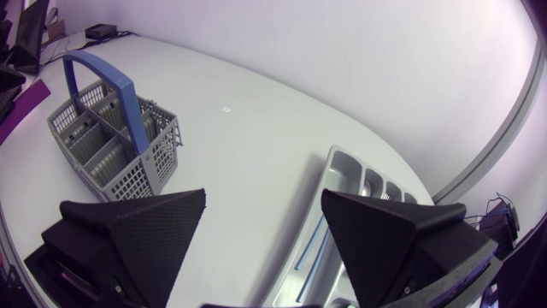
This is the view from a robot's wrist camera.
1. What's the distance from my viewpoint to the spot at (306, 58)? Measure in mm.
It's about 599 mm away.
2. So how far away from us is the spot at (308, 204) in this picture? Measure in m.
0.353 m from the camera.
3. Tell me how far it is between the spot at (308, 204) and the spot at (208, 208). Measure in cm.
Around 18.4 cm, point to point.
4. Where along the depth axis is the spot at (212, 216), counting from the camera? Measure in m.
That's 0.289 m.
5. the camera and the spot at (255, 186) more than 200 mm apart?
Yep.
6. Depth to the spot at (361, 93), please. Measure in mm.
601 mm or so.
